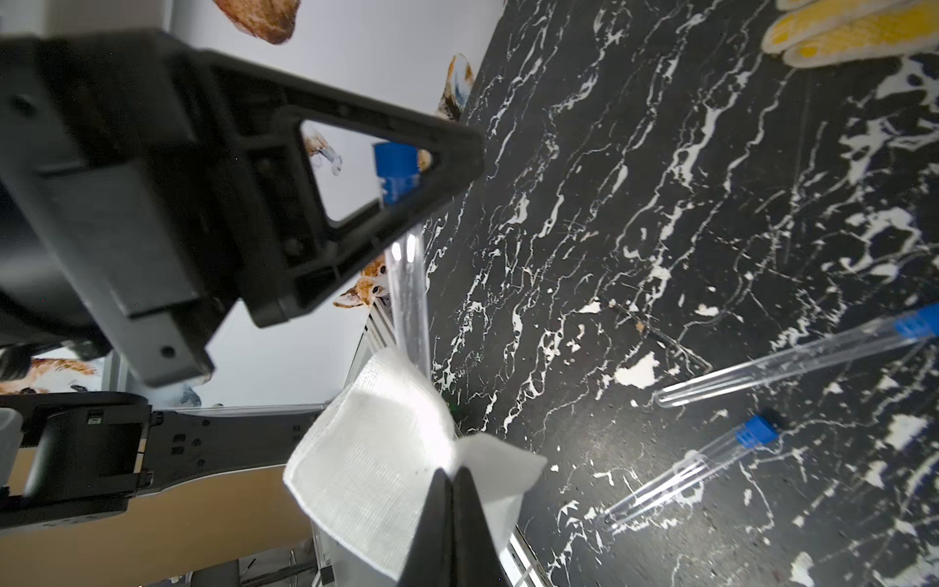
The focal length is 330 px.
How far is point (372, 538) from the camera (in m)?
0.10
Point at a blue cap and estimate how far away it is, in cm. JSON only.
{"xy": [396, 157], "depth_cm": 10.4}
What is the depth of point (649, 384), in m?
0.29
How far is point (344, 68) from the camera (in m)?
0.50
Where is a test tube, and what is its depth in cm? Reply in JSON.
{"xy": [751, 435], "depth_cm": 23.1}
